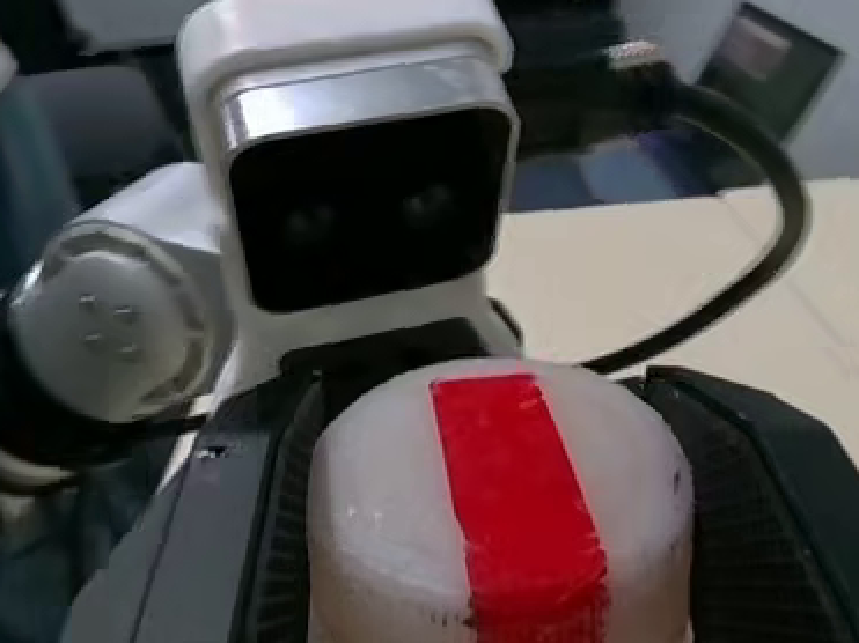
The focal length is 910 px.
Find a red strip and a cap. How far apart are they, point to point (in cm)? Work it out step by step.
Red strip: at (536, 558), depth ≈ 7.4 cm
Cap: at (501, 505), depth ≈ 7.9 cm
Gap in the image plane ≈ 0.4 cm
Depth gap = 7.9 − 7.4 = 0.5 cm
Distance = √(gap in the image plane² + depth gap²) = √(0.4² + 0.5²) = 0.6 cm
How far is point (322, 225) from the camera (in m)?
0.126
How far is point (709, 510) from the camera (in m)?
0.084
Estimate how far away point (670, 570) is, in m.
0.079
